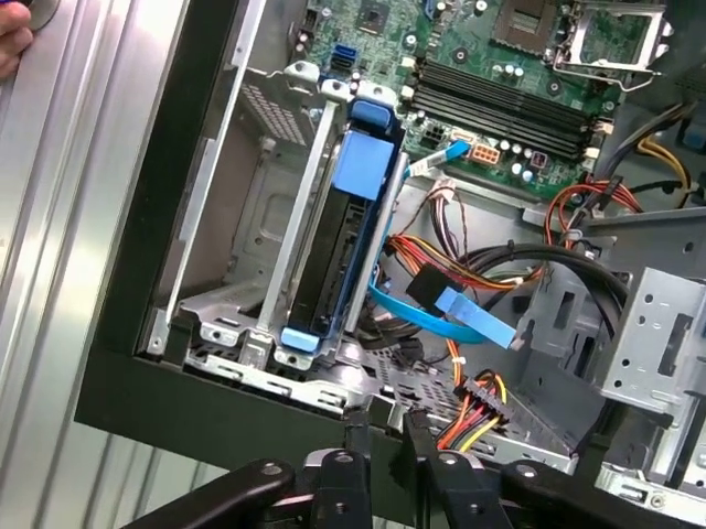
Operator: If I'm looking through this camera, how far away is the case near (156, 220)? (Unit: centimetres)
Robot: 17.8 cm.
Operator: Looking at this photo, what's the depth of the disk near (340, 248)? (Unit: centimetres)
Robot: 19.9 cm.
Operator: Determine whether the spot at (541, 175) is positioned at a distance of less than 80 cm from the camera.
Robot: Yes.
